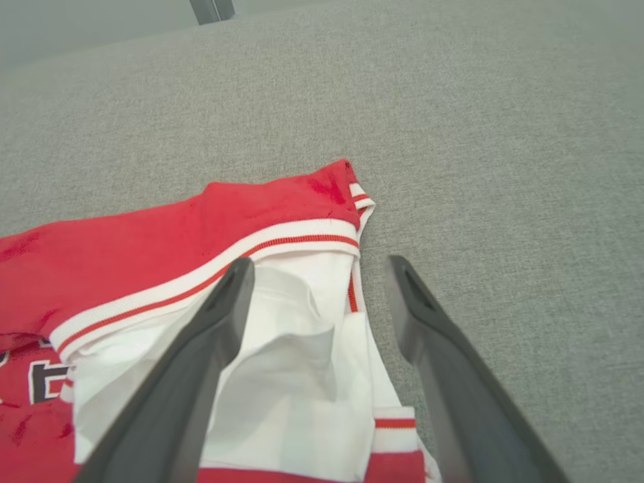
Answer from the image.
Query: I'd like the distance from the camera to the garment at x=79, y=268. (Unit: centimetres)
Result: Maybe 18.4cm.
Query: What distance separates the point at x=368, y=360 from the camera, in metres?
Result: Somewhere near 0.154m.
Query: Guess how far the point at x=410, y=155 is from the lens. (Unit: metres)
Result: Close to 0.213m.
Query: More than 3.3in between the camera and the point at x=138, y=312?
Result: yes
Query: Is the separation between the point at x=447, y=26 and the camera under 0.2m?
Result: no
